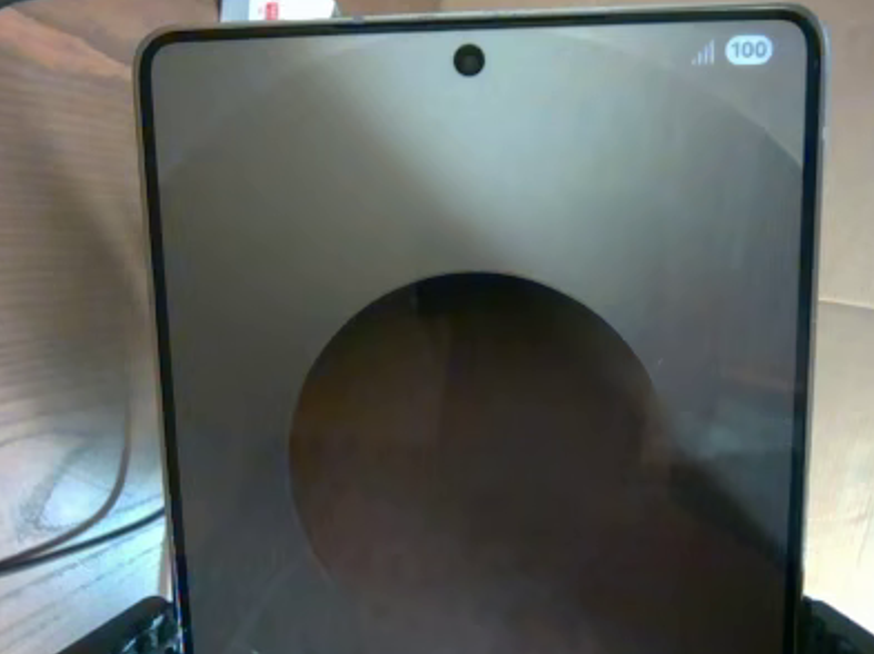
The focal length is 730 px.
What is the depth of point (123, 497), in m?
0.422
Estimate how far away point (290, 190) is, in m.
0.085
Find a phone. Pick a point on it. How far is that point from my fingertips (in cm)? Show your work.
Where the fingertips would meet: at (478, 642), depth ~ 9.5 cm
Phone: at (483, 203), depth ~ 8.4 cm
Ahead = object depth - fingertip depth = 8.4 - 9.5 = -1.1 cm
Right of the fingertips ~ 0.1 cm
Down from the fingertips ~ -5.5 cm
Distance = sqrt(ahead**2 + right**2 + down**2) = sqrt((-1.1)**2 + 0.1**2 + (-5.5)**2) = 5.6 cm
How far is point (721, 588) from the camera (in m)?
0.090
